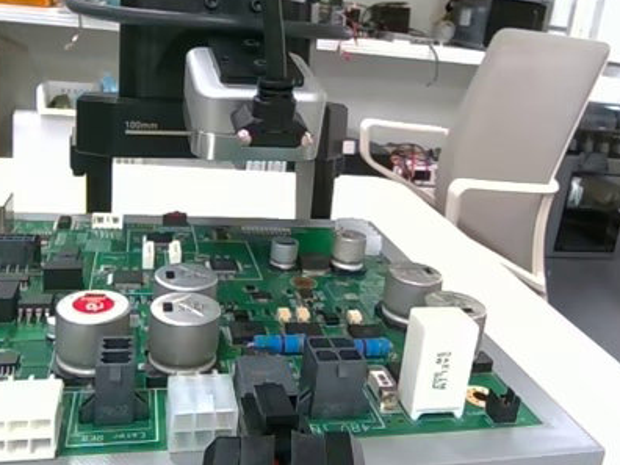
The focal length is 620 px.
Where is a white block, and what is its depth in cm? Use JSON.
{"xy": [439, 357], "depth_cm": 15.6}
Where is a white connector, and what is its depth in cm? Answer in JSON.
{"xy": [202, 407], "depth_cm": 13.9}
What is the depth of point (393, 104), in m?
2.977
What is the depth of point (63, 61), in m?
2.542
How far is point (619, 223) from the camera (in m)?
2.867
